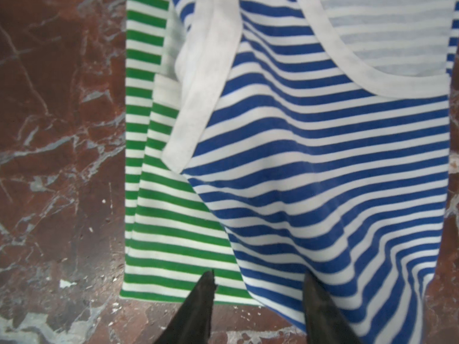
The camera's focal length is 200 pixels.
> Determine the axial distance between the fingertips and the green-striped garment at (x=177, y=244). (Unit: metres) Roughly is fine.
Still 0.03 metres.
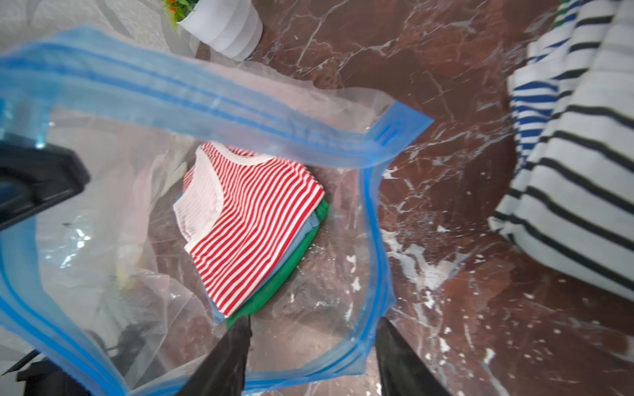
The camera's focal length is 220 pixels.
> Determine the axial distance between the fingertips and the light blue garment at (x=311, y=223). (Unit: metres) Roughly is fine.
Still 0.15 metres.
